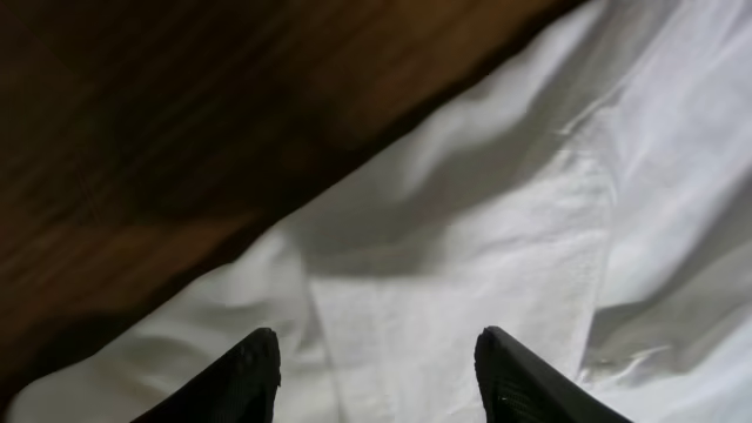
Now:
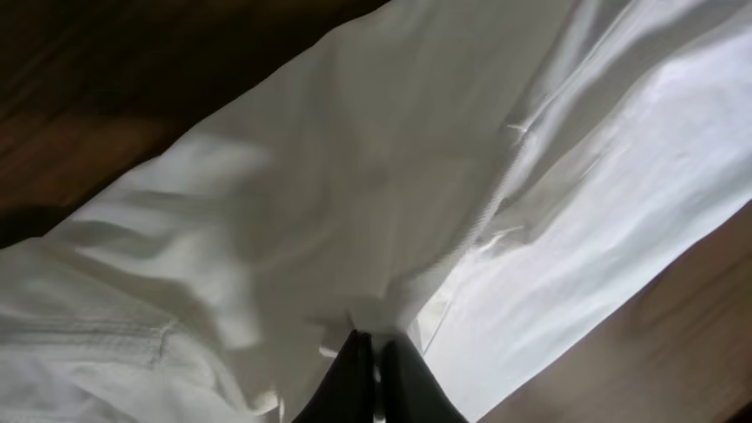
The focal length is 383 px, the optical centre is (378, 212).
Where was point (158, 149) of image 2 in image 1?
[230, 253]
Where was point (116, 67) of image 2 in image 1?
[188, 163]
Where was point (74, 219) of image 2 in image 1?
[135, 334]
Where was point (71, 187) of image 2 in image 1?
[134, 297]
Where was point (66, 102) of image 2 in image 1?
[132, 204]
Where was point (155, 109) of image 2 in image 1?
[229, 208]
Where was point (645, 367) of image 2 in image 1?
out of view
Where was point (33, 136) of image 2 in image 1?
[97, 243]
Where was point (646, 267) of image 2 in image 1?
out of view
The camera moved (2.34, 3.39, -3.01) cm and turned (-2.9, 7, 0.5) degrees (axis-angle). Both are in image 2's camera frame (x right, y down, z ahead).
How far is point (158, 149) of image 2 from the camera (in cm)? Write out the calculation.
Same point in image 1: (230, 253)
Lens distortion: small
Without the rotation = (230, 253) rotated by (2.9, -7, -0.5) degrees = (174, 237)
Disparity in y = 237 − 149 = 88 px
Pixels from centre = 237 − 212 = 25 px
Depth = (focal length × move down − pixels from centre × move ahead) ÷ disparity = (383 × 3.39 − 25 × (-3.01)) ÷ 88 = (1298.37 − (-75.25)) ÷ 88 = 1373.62 ÷ 88 = 15.6 cm
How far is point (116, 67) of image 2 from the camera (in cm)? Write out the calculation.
Same point in image 1: (188, 163)
Lens distortion: small
Without the rotation = (188, 163) rotated by (2.9, -7, -0.5) degrees = (123, 141)
Disparity in y = 141 − 67 = 74 px
Pixels from centre = 141 − 212 = -71 px
Depth = (focal length × move down − pixels from centre × move ahead) ÷ disparity = (383 × 3.39 − (-71) × (-3.01)) ÷ 74 = (1298.37 − 213.71) ÷ 74 = 1084.66 ÷ 74 = 14.7 cm
